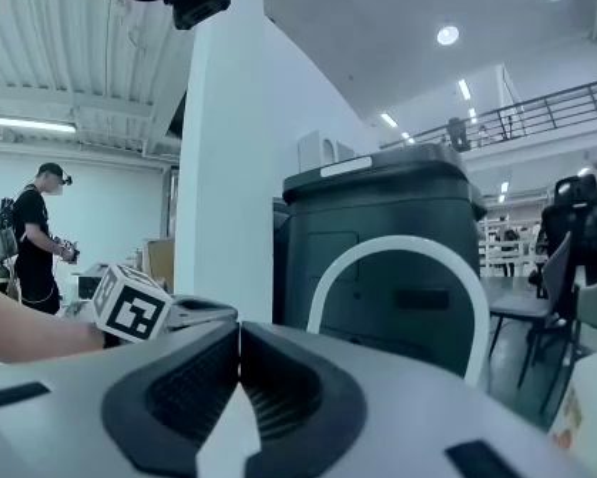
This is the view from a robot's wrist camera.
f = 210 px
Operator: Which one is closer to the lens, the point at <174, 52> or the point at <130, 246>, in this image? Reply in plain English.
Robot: In this photo, of the point at <174, 52> and the point at <130, 246>, the one closer to the camera is the point at <174, 52>.
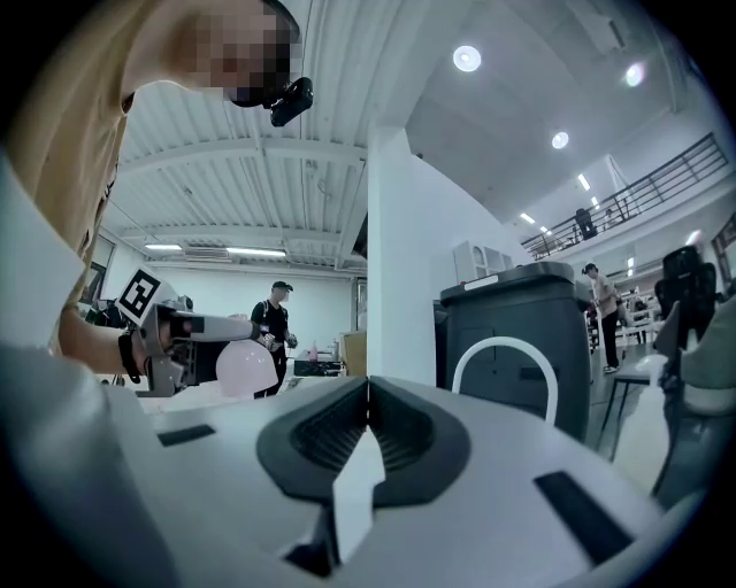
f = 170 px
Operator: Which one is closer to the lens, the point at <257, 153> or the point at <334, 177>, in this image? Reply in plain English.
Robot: In this photo, of the point at <257, 153> and the point at <334, 177>, the one closer to the camera is the point at <257, 153>.
